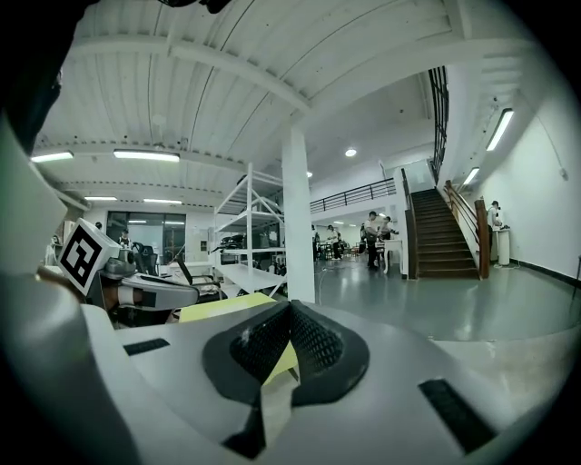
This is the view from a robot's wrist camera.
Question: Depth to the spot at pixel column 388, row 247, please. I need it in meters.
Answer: 2.69

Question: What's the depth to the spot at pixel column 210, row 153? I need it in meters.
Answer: 2.24

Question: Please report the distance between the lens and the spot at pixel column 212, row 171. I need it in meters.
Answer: 2.88

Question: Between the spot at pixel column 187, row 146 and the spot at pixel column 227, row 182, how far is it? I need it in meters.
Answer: 1.67

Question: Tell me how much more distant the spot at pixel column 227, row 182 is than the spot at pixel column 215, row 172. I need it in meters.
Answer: 0.61

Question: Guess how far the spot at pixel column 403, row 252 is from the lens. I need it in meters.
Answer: 2.19

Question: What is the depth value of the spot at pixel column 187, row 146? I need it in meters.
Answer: 1.88

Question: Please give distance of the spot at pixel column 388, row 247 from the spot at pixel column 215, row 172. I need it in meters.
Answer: 4.41

